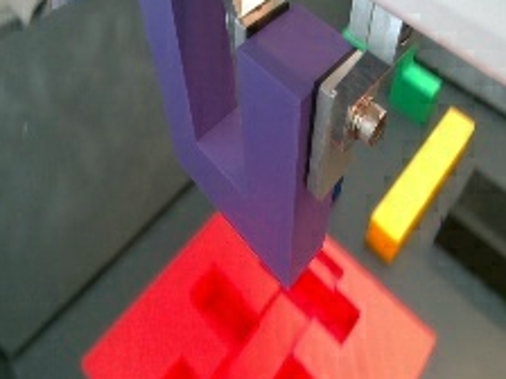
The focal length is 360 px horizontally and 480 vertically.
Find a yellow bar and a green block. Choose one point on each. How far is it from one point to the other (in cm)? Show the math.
Yellow bar: pixel (391, 224), depth ≈ 40.3 cm
Green block: pixel (414, 91), depth ≈ 51.3 cm
Offset across the image ≈ 16.0 cm
Depth offset = 51.3 − 40.3 = 11.0 cm
Distance = √(offset across the image² + depth offset²) = √(16.0² + 11.0²) = 19.4 cm
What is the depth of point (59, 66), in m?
0.382
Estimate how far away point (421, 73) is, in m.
0.516
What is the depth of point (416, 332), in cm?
32.8
